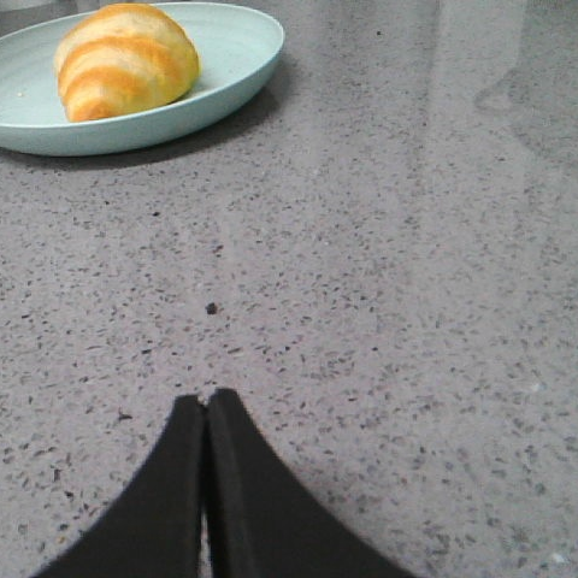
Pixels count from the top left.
Vertical end effector aim correction toward the pale green plate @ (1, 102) (wrist cam): Up
fingertip approach offset of the pale green plate: 292 millimeters
the bread alignment move from the gripper's centerline: Left: 42 millimeters, up: 68 millimeters
